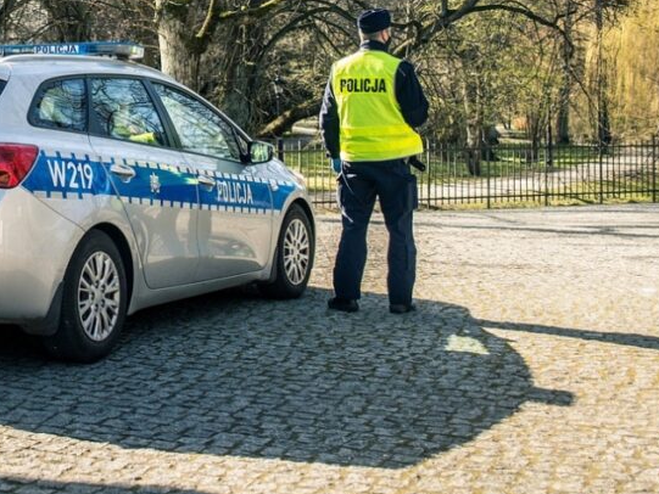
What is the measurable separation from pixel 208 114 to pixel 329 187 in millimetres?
14084

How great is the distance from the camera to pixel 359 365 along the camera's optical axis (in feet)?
21.3

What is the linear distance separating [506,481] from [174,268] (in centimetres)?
319

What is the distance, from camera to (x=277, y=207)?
28.0 feet

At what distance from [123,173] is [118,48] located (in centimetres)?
118

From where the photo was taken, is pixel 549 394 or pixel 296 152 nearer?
pixel 549 394

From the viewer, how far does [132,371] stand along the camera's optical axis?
6.23m

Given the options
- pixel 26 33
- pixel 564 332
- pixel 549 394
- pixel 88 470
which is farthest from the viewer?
pixel 26 33

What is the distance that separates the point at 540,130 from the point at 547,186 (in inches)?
431

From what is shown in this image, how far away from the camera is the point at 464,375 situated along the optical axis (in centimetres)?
635

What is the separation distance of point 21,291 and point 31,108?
3.24 feet

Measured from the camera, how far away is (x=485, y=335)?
7552 millimetres

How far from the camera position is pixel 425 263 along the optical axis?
11.7 metres

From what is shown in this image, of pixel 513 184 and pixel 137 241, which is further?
pixel 513 184

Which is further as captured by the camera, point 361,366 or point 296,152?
point 296,152

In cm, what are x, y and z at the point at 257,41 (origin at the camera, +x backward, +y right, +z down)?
(-2094, -130, -371)

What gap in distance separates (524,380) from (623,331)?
1.76 m

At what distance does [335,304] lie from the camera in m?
8.40

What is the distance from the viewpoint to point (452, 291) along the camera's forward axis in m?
9.62

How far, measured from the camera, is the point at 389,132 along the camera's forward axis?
315 inches

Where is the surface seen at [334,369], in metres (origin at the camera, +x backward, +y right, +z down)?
(-6.40, 0.02, 0.66)

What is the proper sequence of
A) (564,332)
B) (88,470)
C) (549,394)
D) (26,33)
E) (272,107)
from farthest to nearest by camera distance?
(272,107)
(26,33)
(564,332)
(549,394)
(88,470)

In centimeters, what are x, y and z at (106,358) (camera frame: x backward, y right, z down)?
(-652, -125, 62)
